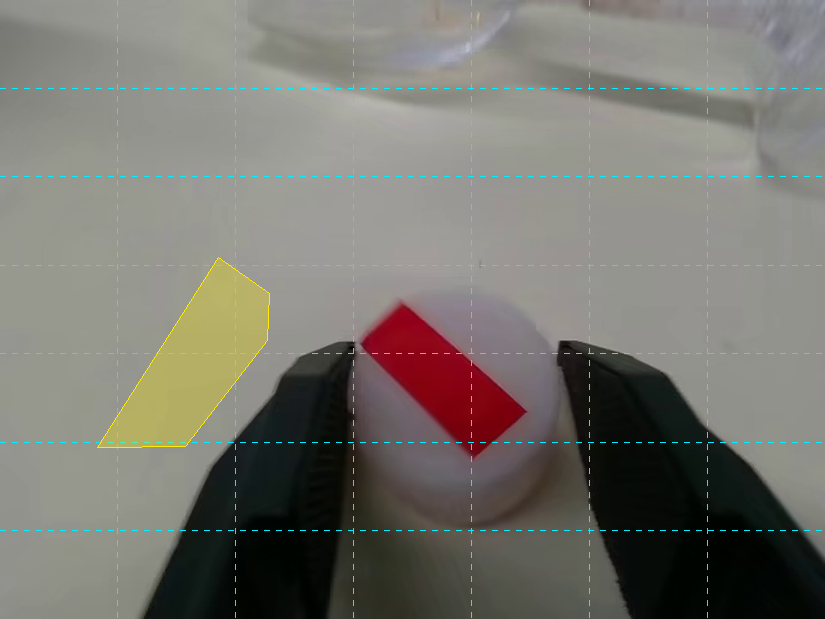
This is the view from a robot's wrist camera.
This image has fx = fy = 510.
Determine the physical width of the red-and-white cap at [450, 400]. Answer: approx. 3.5 cm
